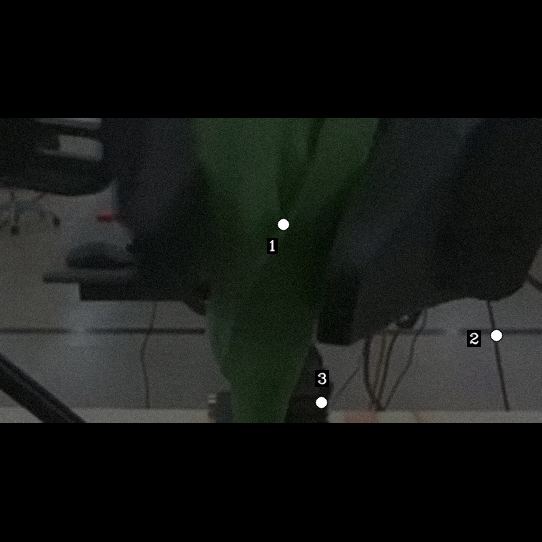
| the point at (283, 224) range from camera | 87 millimeters. |
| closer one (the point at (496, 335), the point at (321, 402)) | The point at (321, 402). |
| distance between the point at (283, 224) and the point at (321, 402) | 529 millimeters. |
